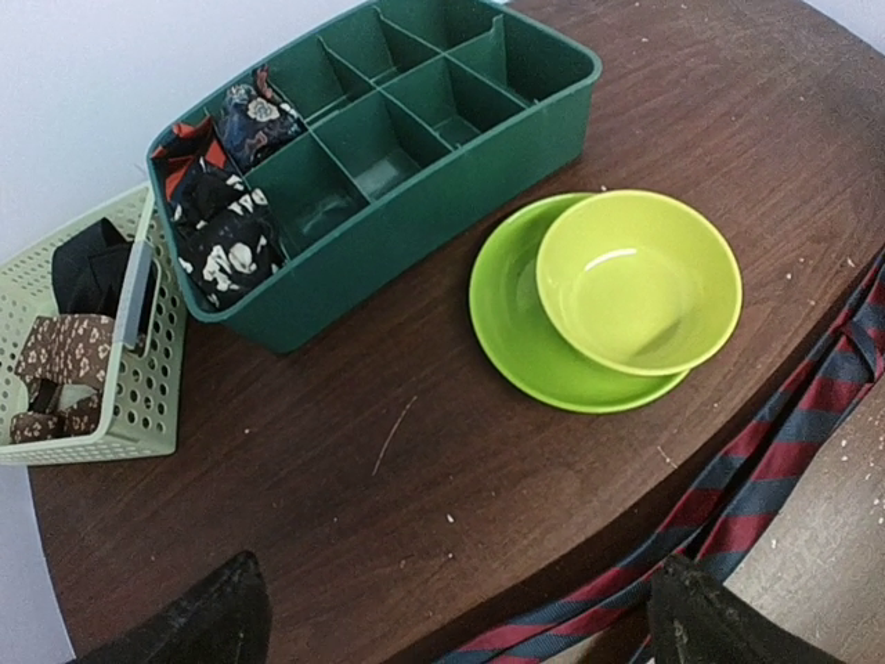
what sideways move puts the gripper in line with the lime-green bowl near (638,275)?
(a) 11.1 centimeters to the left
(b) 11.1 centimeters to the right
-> (b)
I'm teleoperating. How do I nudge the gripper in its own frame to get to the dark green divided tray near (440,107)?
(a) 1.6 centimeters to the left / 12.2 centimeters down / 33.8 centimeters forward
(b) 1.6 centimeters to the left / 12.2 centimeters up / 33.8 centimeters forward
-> (b)
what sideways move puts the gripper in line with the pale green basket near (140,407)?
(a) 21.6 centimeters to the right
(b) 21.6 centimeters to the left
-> (b)
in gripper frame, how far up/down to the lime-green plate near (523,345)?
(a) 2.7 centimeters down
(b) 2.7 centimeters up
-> (a)
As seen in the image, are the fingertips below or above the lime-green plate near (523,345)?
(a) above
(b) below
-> (b)
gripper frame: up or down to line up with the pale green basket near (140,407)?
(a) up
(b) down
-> (b)
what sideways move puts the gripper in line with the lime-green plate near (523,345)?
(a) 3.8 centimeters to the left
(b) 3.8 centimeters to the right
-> (b)
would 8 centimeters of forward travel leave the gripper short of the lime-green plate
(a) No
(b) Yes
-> (b)
